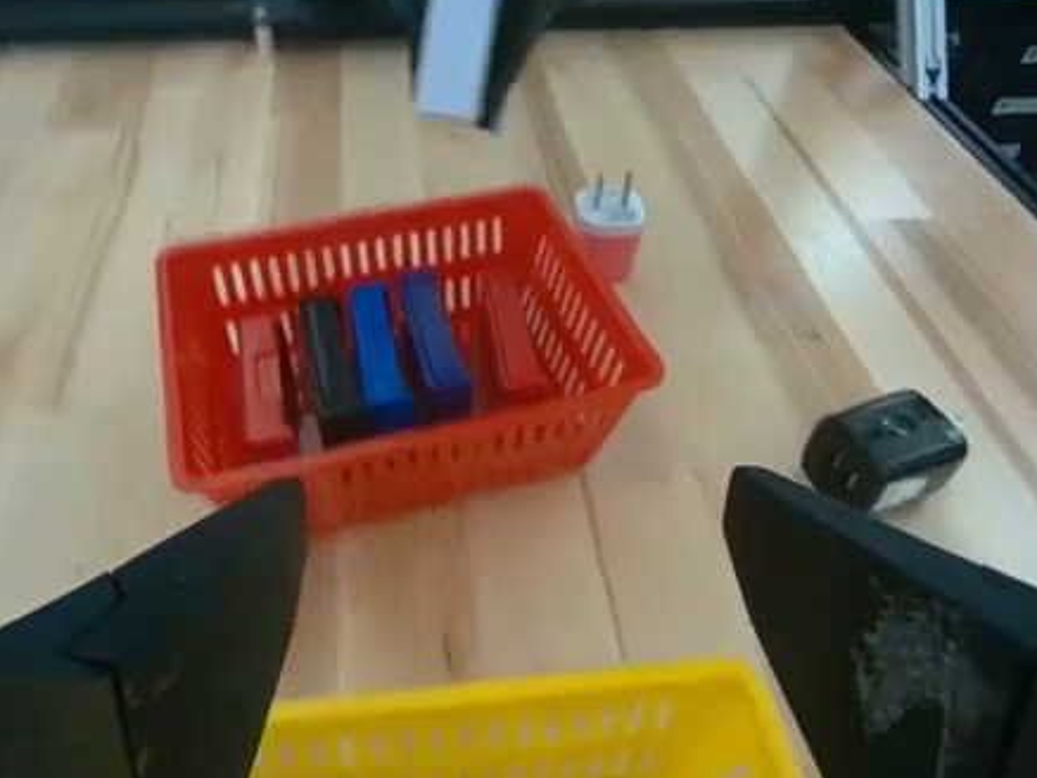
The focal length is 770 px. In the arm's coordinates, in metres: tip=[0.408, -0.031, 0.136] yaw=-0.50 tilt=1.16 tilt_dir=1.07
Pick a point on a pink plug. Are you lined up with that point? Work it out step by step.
Pink plug: pixel (608, 221)
Spot straight below the gripper: (505, 771)
Offset right in the picture ≈ 0.057 m
Offset up in the picture ≈ 0.226 m
Picture right, in the arm's axes = (cos(yaw), sin(yaw)) = (cos(-0.50), sin(-0.50)) = (0.878, -0.479)
Picture up, in the arm's axes = (-sin(yaw), cos(yaw)) = (0.479, 0.878)
Move = offset right × picture right + offset up × picture up = 0.057 × (0.878, -0.479) + 0.226 × (0.479, 0.878) = (0.158, 0.171) m
Target = tip + move = (0.408, -0.031) + (0.158, 0.171) = (0.566, 0.140) m
Distance to move = √(0.158² + 0.171²) = 0.233 m
Lined up (within 0.02 m)? 0.233 ≥ 0.02, so no
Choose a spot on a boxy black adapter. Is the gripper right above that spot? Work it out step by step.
Boxy black adapter: pixel (888, 447)
Spot straight below the gripper: (505, 771)
Offset right in the picture ≈ 0.134 m
Offset up in the picture ≈ 0.099 m
Picture right, in the arm's axes = (cos(yaw), sin(yaw)) = (cos(-0.50), sin(-0.50)) = (0.878, -0.479)
Picture up, in the arm's axes = (-sin(yaw), cos(yaw)) = (0.479, 0.878)
Move = offset right × picture right + offset up × picture up = 0.134 × (0.878, -0.479) + 0.099 × (0.479, 0.878) = (0.165, 0.023) m
Target = tip + move = (0.408, -0.031) + (0.165, 0.023) = (0.573, -0.008) m
Distance to move = √(0.165² + 0.023²) = 0.167 m
Lined up (within 0.02 m)? 0.167 ≥ 0.02, so no
